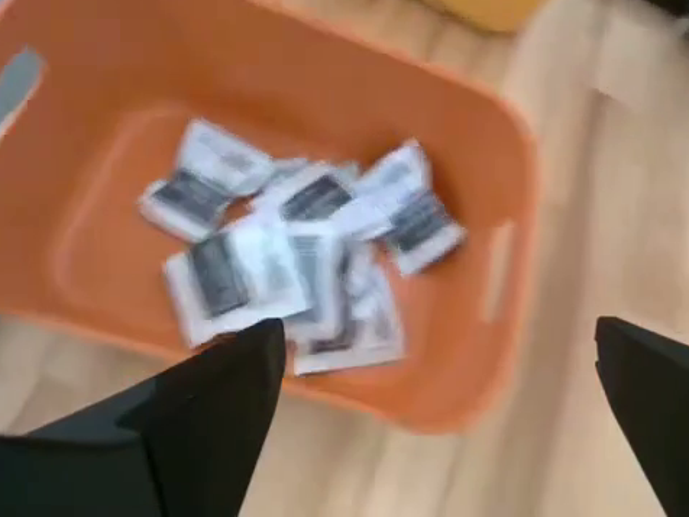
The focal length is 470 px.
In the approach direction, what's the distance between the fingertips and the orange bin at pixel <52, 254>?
90 mm

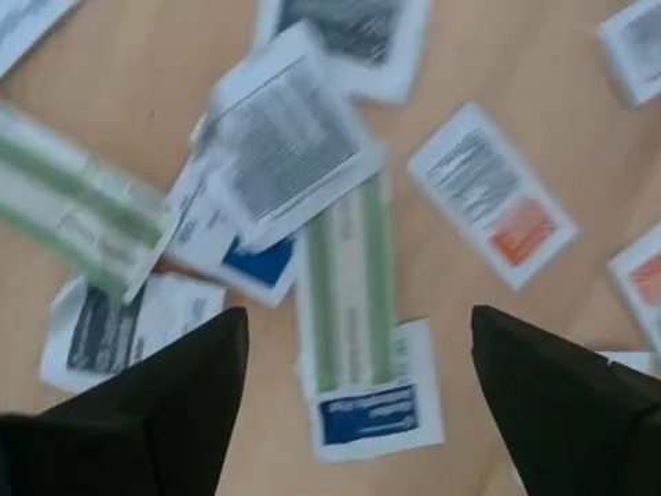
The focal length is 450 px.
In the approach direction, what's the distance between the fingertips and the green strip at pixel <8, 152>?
43 mm

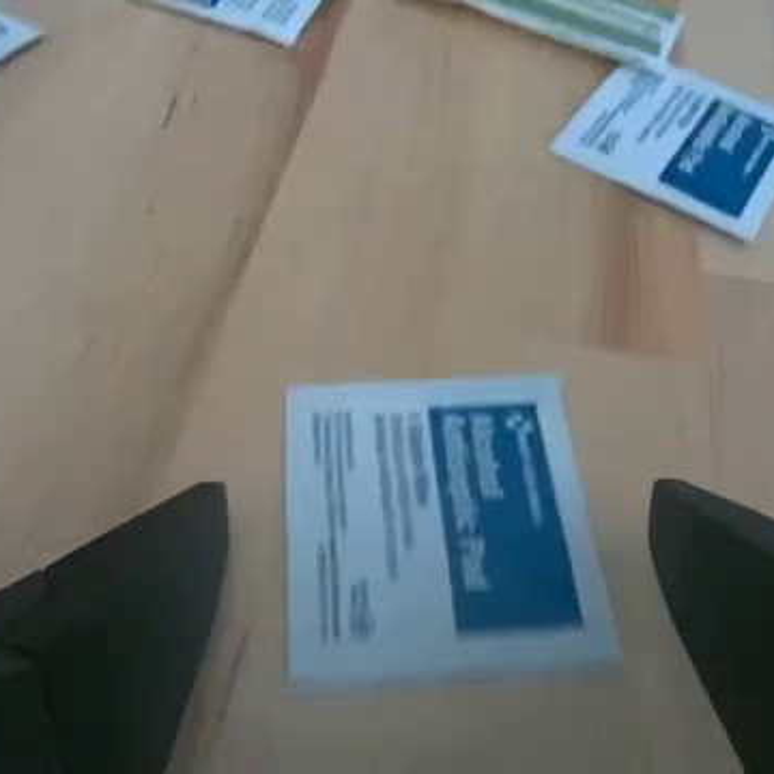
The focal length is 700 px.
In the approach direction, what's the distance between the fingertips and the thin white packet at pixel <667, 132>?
85 mm

